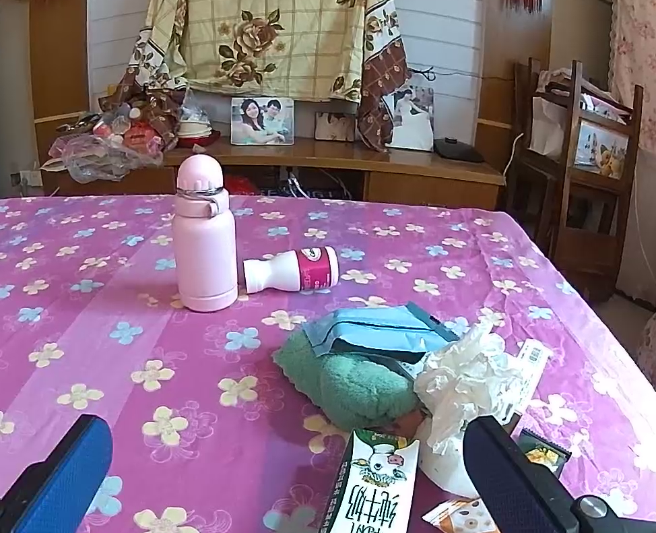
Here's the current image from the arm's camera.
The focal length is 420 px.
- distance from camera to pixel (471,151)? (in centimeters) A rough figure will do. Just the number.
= 166
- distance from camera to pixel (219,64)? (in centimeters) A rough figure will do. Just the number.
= 148
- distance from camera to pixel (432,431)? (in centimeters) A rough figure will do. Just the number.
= 24
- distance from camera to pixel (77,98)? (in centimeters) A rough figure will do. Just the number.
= 153
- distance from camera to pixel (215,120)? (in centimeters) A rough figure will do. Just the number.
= 158
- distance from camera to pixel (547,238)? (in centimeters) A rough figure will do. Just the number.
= 141
